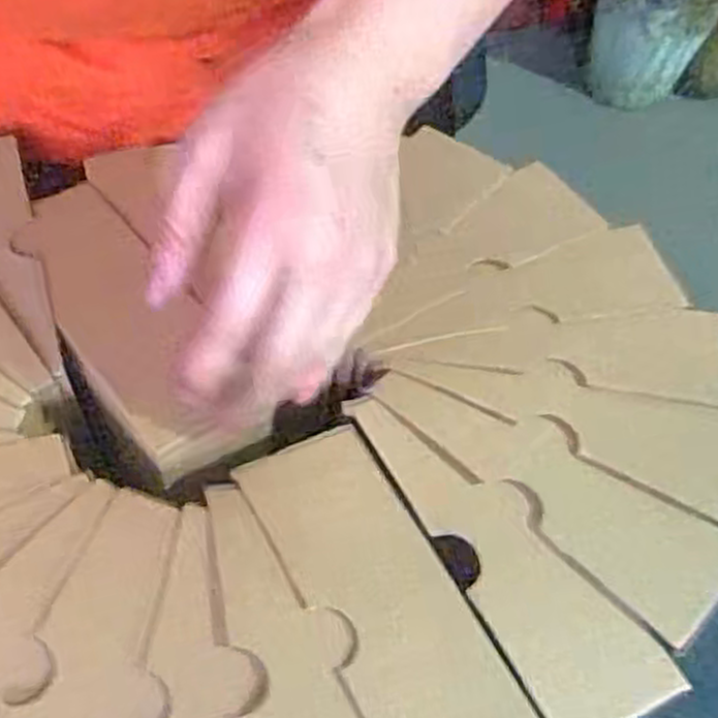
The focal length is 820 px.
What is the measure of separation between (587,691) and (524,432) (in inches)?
4.35

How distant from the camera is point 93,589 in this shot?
29.0cm

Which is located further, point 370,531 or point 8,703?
point 370,531

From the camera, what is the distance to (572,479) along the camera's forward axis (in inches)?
13.56

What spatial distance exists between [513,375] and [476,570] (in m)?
0.097

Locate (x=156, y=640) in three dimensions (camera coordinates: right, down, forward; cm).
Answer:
(-7.3, 10.1, 28.2)

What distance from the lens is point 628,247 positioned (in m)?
0.431

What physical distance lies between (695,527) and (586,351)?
93 millimetres

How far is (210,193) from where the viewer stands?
0.978 feet

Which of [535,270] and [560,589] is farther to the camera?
[535,270]

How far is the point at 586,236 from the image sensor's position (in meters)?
0.437

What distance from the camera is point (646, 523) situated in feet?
1.107

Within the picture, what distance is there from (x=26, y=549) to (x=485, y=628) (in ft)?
0.577

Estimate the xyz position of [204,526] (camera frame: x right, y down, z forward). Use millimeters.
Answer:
(-60, 65, 312)

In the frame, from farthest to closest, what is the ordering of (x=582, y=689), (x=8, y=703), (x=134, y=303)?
(x=134, y=303), (x=582, y=689), (x=8, y=703)

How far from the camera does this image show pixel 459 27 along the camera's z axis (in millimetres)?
312

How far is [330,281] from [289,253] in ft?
0.060

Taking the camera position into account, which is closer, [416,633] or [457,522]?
[416,633]

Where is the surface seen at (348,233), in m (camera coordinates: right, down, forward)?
(-0.004, -0.042, 0.291)

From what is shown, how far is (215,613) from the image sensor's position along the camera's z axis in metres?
0.290

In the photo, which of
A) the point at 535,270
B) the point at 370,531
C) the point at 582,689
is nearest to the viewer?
the point at 582,689

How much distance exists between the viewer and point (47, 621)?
0.278 metres

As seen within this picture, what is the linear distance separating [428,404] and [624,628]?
0.394 ft
